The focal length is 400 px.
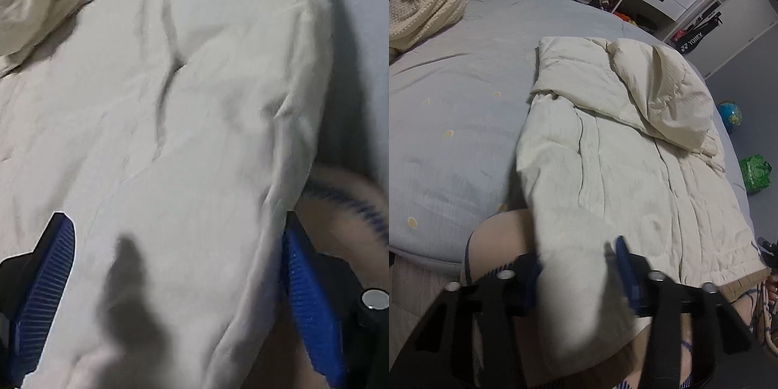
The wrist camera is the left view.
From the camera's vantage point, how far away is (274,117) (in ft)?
0.423

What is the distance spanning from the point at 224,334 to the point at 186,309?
0.051ft

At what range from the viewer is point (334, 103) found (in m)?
0.175

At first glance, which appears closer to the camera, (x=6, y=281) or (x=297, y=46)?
(x=6, y=281)

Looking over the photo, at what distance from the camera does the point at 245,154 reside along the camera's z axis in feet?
0.420

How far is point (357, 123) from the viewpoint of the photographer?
0.166m

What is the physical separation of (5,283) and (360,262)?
0.112 m

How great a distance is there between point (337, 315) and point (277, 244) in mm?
40

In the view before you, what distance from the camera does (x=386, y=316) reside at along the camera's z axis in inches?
2.90

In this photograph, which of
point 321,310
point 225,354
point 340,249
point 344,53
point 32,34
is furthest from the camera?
point 32,34

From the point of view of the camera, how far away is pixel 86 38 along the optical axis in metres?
0.289

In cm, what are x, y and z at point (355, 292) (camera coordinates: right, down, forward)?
(3.6, 2.3, 8.4)

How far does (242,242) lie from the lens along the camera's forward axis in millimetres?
118

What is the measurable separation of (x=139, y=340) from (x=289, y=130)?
84 millimetres

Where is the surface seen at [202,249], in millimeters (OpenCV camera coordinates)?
(3, 17, 124)

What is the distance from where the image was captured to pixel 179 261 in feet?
0.416

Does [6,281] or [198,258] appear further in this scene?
[198,258]

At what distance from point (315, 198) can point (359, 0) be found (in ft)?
0.356

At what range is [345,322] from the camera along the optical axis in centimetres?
7.6

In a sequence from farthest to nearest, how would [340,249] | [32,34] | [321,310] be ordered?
1. [32,34]
2. [340,249]
3. [321,310]

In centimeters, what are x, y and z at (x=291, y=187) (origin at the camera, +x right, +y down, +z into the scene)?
(3.0, -0.2, 12.3)

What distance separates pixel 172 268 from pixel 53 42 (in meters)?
0.295

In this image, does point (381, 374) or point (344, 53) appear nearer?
point (381, 374)
